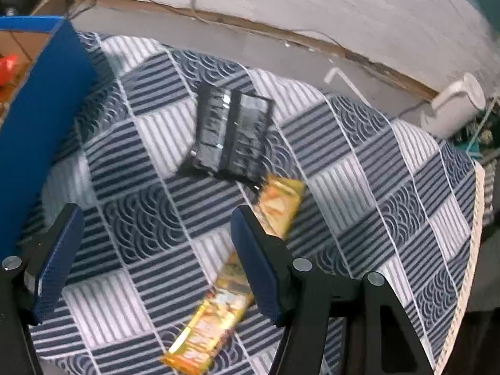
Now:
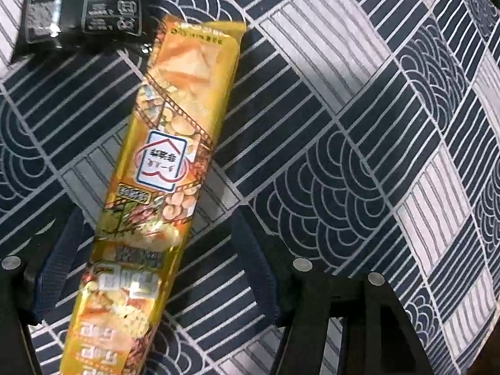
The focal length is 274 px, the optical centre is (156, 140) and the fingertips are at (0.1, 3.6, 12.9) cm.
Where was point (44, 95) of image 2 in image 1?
[191, 195]
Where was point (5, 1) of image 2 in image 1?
[168, 121]
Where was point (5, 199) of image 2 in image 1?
[151, 249]
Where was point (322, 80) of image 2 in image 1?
[332, 216]
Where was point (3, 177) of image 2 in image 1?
[153, 235]
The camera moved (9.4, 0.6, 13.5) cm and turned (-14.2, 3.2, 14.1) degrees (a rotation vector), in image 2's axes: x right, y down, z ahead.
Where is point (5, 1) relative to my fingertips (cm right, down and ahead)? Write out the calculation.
Same point in image 1: (168, 121)
Lens distortion: too large to triangulate
Depth by eye ≈ 16.2 cm
Right of the camera ≈ -11.2 cm
Down from the camera ≈ -10.4 cm
From the fingertips = (right, down, depth) − fingertips = (-11.2, -10.4, 16.2) − (0.1, 3.6, 12.9) = (-11.3, -14.0, 3.3) cm
Between the fingers? no
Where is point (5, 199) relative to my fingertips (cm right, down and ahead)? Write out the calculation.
Same point in image 1: (151, 249)
Lens distortion: too large to triangulate
Depth by eye ≈ 15.1 cm
Right of the camera ≈ -9.5 cm
Down from the camera ≈ 3.7 cm
From the fingertips = (right, down, depth) − fingertips = (-9.5, 3.7, 15.1) − (0.1, 3.6, 12.9) = (-9.6, 0.1, 2.2) cm
Between the fingers? no
